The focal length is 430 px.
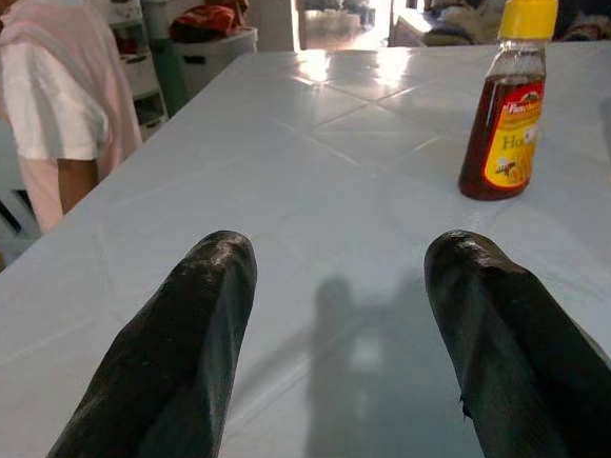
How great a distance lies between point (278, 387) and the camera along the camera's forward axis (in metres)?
0.193

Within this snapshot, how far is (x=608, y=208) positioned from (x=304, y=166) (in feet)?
0.773

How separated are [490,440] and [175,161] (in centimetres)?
38.7

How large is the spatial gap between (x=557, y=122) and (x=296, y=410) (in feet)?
1.362

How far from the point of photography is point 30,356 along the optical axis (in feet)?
0.716

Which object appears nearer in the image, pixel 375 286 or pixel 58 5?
pixel 375 286

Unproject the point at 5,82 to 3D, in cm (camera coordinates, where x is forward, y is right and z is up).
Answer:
(64.8, -44.6, 21.8)

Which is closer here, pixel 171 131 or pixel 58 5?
pixel 171 131

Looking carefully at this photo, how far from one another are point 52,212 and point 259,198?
0.581 metres

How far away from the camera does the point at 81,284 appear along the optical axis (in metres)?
0.263

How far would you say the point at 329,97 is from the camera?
0.559 meters

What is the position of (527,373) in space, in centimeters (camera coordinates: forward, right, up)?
(6.0, 3.2, -2.1)

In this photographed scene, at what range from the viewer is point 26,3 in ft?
2.251

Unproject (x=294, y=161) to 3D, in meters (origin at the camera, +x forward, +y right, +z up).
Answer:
(0.396, -0.010, 0.062)

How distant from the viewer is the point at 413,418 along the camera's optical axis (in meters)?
0.176

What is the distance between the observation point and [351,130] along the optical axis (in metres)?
0.455

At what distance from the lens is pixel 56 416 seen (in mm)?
189

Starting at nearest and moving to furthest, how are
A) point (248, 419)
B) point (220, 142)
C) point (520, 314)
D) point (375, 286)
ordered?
point (520, 314) → point (248, 419) → point (375, 286) → point (220, 142)

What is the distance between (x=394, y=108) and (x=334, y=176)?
18.7 centimetres

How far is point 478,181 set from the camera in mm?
304

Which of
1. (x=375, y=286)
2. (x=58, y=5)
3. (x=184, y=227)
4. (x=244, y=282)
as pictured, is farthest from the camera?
(x=58, y=5)

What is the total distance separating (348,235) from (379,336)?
3.58 inches

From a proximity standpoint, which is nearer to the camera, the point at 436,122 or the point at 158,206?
the point at 158,206
